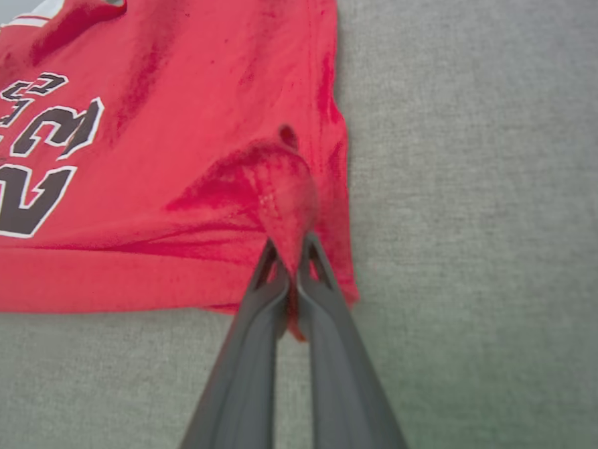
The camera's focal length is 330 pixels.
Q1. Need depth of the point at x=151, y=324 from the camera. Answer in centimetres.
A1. ~13.5 cm

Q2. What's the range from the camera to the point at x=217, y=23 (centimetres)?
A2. ~20.3 cm

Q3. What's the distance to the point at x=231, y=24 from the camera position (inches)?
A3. ~7.7 in

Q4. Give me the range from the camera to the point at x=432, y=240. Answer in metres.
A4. ~0.121 m

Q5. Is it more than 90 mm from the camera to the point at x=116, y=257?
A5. yes

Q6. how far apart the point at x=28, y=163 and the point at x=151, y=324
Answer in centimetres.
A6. ~14.1 cm

